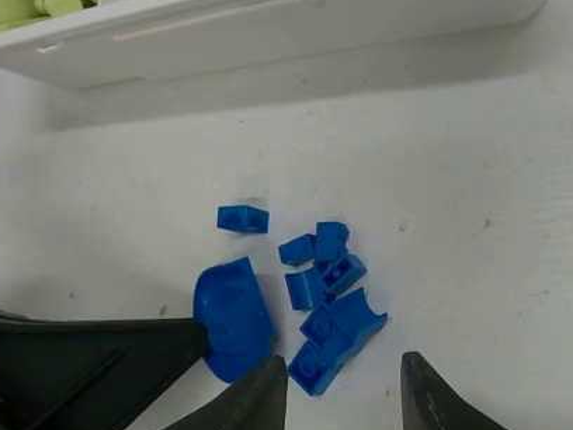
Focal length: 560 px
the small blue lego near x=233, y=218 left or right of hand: Left
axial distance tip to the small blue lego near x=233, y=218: 3.8 inches
